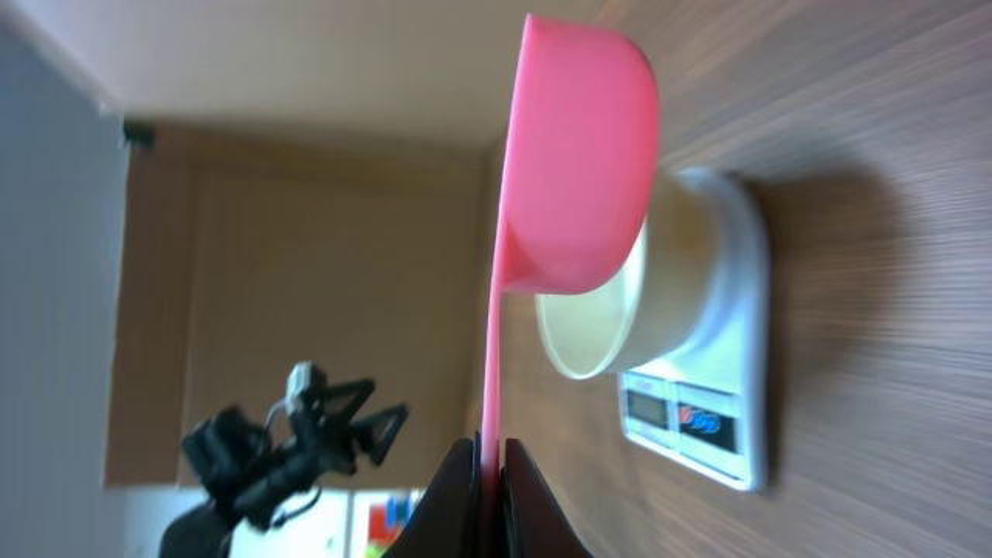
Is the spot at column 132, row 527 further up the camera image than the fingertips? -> No.
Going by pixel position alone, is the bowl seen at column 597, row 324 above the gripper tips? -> Yes.
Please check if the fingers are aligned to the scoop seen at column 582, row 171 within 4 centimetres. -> No.
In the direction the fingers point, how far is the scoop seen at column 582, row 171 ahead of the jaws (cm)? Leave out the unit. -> 3.5
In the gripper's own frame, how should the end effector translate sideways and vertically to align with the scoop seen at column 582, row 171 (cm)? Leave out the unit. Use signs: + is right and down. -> [1.9, -4.7]
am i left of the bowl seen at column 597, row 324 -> Yes.
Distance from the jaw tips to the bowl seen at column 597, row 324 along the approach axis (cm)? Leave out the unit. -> 29.6
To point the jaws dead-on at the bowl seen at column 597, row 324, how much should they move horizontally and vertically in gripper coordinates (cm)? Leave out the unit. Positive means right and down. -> [8.7, 13.9]
